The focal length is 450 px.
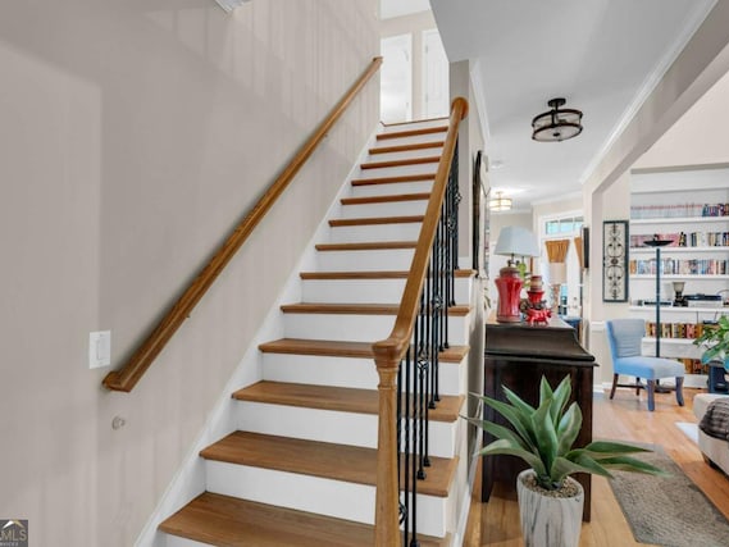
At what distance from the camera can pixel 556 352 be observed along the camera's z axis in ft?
8.85

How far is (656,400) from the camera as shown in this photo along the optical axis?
16.8ft

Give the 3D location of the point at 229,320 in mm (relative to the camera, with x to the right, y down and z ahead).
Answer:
(-643, 226, 2135)

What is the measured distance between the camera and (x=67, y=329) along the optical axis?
139 cm

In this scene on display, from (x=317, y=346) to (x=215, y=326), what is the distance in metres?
0.53

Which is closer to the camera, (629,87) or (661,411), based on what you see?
(629,87)

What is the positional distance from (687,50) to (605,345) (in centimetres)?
381

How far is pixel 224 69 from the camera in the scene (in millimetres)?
2119

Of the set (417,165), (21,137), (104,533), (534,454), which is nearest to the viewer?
(21,137)

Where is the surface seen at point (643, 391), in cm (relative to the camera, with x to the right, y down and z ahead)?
(332, 140, 542)

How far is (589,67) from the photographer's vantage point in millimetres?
2988

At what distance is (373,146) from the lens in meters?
4.24

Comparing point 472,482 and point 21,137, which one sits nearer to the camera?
point 21,137

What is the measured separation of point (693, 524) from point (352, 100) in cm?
355

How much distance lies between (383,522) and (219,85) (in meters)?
1.91

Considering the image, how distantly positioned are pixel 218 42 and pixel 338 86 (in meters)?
1.53

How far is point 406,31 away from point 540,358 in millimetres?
5387

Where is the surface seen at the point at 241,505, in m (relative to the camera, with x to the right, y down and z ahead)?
(-0.50, 0.94, 1.82)

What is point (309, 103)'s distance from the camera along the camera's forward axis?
117 inches

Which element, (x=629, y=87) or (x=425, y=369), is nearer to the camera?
(x=425, y=369)

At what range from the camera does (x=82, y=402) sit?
1439mm

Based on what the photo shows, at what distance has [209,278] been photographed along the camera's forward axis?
1859 millimetres

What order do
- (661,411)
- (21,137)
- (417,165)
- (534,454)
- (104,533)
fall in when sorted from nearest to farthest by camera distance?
(21,137) < (104,533) < (534,454) < (417,165) < (661,411)
